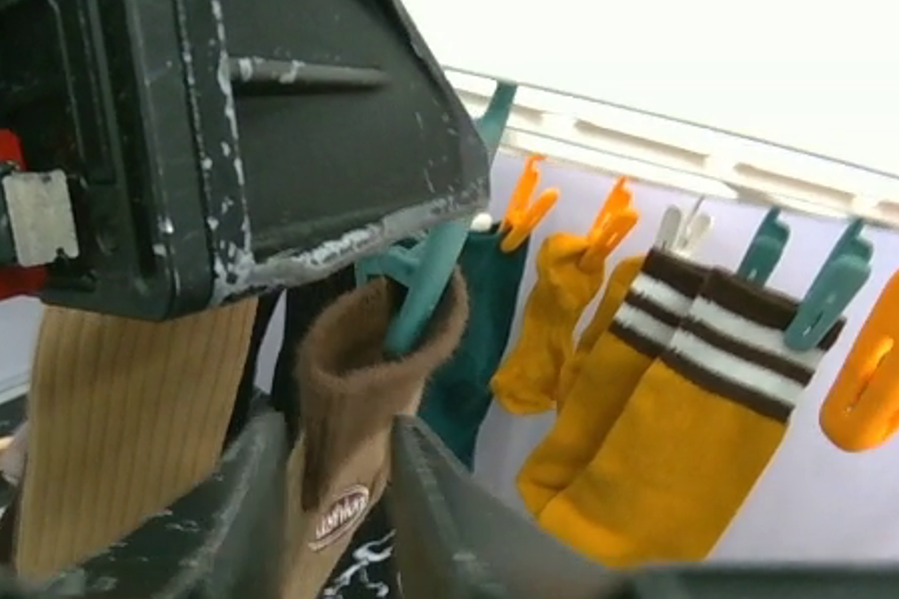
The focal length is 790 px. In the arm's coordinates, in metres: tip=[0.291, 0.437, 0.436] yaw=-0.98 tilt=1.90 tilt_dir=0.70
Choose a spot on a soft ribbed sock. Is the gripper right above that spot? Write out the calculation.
Soft ribbed sock: at (689, 445)
Spot straight below the gripper: (331, 431)
Offset right in the image ≈ 0.227 m
Offset up in the image ≈ 0.210 m
Image right, in the arm's axes = (cos(yaw), sin(yaw)) = (cos(-0.98), sin(-0.98)) = (0.557, -0.830)
Image up, in the arm's axes = (-sin(yaw), cos(yaw)) = (0.830, 0.557)
Move = offset right · image right + offset up · image up = 0.227 · (0.557, -0.830) + 0.210 · (0.830, 0.557) = (0.301, -0.071) m
Target = tip + move = (0.291, 0.437) + (0.301, -0.071) = (0.592, 0.366) m
Distance to move = √(0.301² + (-0.071)²) = 0.309 m
Lined up (within 0.02 m)? 0.309 ≥ 0.02, so no
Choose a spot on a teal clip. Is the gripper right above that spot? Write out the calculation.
Teal clip: at (765, 249)
Spot straight below the gripper: (331, 431)
Offset right in the image ≈ 0.222 m
Offset up in the image ≈ 0.235 m
Image right, in the arm's axes = (cos(yaw), sin(yaw)) = (cos(-0.98), sin(-0.98)) = (0.557, -0.830)
Image up, in the arm's axes = (-sin(yaw), cos(yaw)) = (0.830, 0.557)
Move = offset right · image right + offset up · image up = 0.222 · (0.557, -0.830) + 0.235 · (0.830, 0.557) = (0.319, -0.053) m
Target = tip + move = (0.291, 0.437) + (0.319, -0.053) = (0.610, 0.384) m
Distance to move = √(0.319² + (-0.053)²) = 0.323 m
Lined up (within 0.02 m)? 0.323 ≥ 0.02, so no
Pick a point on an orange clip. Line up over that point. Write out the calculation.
Orange clip: at (525, 211)
Spot straight below the gripper: (331, 431)
Offset right in the image ≈ 0.155 m
Offset up in the image ≈ 0.395 m
Image right, in the arm's axes = (cos(yaw), sin(yaw)) = (cos(-0.98), sin(-0.98)) = (0.557, -0.830)
Image up, in the arm's axes = (-sin(yaw), cos(yaw)) = (0.830, 0.557)
Move = offset right · image right + offset up · image up = 0.155 · (0.557, -0.830) + 0.395 · (0.830, 0.557) = (0.414, 0.091) m
Target = tip + move = (0.291, 0.437) + (0.414, 0.091) = (0.705, 0.528) m
Distance to move = √(0.414² + 0.091²) = 0.424 m
Already lined up (within 0.02 m)? 0.424 ≥ 0.02, so no
